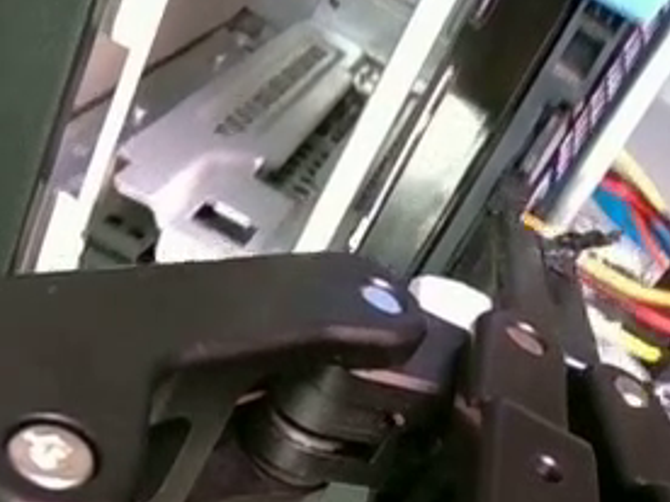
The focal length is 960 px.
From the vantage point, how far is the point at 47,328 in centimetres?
8.6

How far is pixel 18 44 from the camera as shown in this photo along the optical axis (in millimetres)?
161

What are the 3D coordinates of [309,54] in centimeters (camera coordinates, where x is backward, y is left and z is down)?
(-29.5, 0.7, -5.7)

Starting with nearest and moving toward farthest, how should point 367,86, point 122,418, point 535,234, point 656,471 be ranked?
point 122,418 → point 656,471 → point 535,234 → point 367,86

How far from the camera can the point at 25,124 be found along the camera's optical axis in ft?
0.55

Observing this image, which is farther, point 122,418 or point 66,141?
point 66,141

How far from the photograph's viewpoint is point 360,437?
0.363ft

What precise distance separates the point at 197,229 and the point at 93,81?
36 millimetres

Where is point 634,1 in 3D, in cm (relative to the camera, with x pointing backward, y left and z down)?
(-15.0, -4.7, -3.9)

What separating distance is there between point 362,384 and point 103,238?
86mm

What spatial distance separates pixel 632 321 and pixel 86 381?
12.2 centimetres

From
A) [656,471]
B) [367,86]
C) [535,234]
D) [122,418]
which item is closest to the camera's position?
[122,418]

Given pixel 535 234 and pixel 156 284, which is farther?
pixel 535 234

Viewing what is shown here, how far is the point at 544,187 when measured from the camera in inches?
6.80

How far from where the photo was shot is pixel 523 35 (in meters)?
0.16

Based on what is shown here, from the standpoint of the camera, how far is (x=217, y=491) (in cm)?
10.5

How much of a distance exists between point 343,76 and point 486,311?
0.18 m

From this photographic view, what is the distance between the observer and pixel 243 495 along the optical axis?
0.349ft

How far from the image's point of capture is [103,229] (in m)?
0.18

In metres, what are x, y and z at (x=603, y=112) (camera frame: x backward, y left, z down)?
(-0.167, -0.047, -0.024)

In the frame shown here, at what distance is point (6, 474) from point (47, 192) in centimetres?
11.2

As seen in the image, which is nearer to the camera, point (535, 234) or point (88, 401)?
point (88, 401)

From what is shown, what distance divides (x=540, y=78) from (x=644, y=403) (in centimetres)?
6.4
